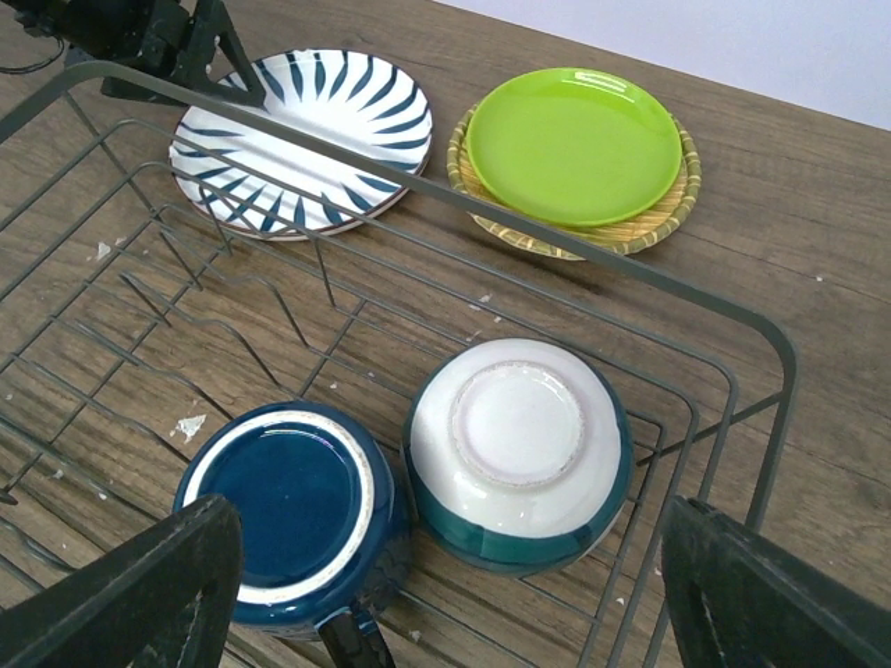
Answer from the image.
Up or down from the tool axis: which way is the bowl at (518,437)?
Down
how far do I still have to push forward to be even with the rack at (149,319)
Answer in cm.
Approx. 25.6 centimeters
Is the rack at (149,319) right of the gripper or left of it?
Left
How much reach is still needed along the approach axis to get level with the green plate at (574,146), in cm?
Approx. 35.0 centimeters
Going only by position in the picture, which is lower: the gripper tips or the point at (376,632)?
The point at (376,632)
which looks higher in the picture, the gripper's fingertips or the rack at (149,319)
The rack at (149,319)
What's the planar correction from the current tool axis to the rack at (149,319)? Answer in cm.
20.1 centimeters to the left / 7.2 centimeters down
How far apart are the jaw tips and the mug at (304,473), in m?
Approx. 0.121 meters
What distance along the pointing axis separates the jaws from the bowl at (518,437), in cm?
Approx. 11.6 centimeters
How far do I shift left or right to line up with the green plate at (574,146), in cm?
9.1 centimeters to the right
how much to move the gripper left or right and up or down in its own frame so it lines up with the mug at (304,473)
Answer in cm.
5.5 centimeters to the left / 6.2 centimeters down
